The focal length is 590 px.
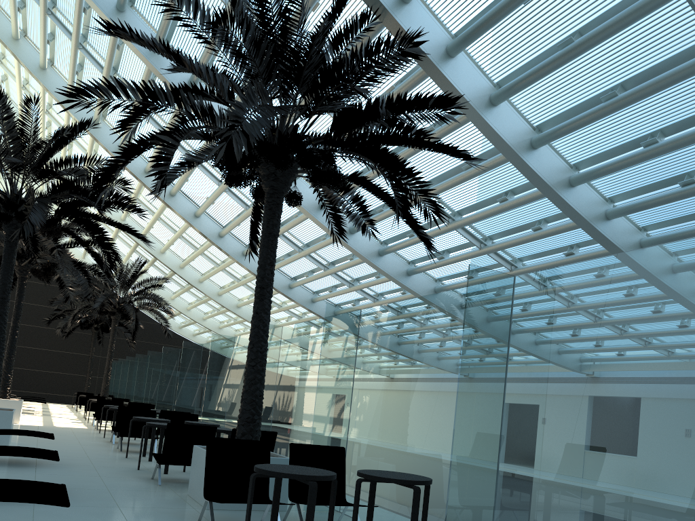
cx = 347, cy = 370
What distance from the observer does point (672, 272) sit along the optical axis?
154 inches

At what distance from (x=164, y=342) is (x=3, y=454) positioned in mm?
31552

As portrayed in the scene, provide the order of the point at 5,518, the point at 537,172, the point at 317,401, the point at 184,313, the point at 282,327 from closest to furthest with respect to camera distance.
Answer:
1. the point at 5,518
2. the point at 317,401
3. the point at 537,172
4. the point at 282,327
5. the point at 184,313

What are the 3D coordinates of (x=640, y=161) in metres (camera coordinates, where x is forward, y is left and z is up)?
(8.50, -4.21, 3.00)

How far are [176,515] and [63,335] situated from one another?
31520 millimetres

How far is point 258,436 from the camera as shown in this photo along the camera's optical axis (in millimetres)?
7603

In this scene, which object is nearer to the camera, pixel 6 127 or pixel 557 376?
pixel 557 376

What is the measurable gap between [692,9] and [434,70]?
3.26 m

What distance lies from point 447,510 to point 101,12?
12542mm

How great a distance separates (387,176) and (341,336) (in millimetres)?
2043

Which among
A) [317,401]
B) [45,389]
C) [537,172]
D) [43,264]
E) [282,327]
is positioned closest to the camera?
[317,401]

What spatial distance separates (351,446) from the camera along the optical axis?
7.54 meters

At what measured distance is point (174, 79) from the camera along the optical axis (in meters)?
12.7

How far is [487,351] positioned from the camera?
509 centimetres

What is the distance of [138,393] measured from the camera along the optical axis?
2268 centimetres

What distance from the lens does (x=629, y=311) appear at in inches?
164

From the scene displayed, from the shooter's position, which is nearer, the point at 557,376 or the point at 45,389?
the point at 557,376

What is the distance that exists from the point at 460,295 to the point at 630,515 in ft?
8.92

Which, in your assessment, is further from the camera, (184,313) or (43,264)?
(184,313)

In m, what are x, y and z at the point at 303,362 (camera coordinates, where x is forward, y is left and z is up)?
(9.28, 0.70, 0.12)

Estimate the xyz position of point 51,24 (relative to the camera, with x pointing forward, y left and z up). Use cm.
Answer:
(1535, 767, 899)

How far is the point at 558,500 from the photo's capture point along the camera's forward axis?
4.50 m

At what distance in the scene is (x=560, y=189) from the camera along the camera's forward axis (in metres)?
9.47
